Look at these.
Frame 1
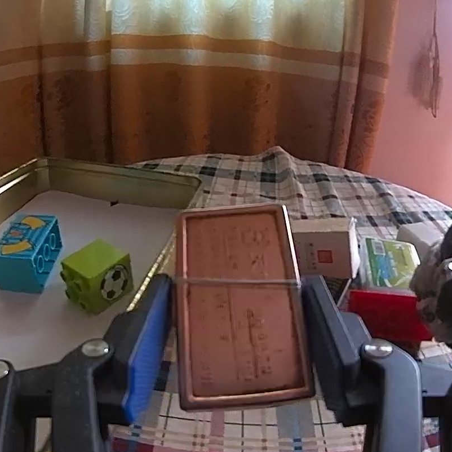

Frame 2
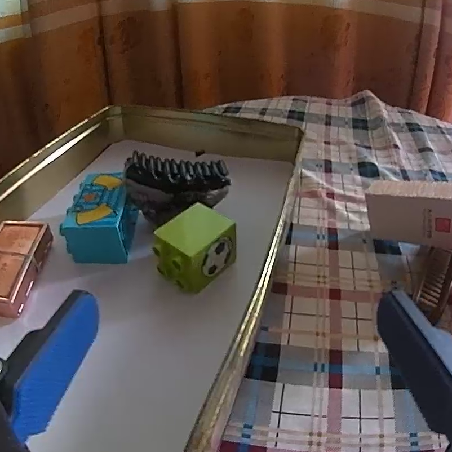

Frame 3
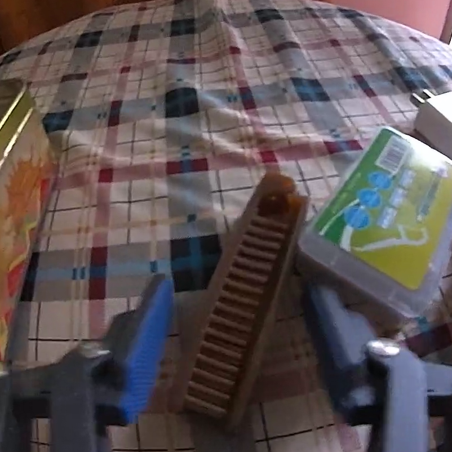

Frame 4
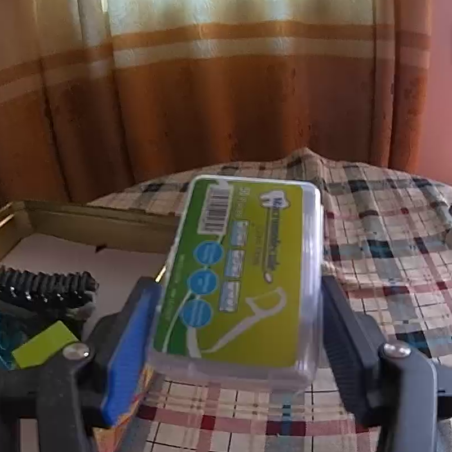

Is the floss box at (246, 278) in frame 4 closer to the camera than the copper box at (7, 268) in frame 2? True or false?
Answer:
True
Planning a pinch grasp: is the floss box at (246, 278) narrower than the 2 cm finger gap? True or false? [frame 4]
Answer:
False
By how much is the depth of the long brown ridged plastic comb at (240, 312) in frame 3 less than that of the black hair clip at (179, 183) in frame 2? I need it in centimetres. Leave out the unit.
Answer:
10.9
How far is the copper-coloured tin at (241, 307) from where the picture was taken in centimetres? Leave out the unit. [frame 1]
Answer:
10.7
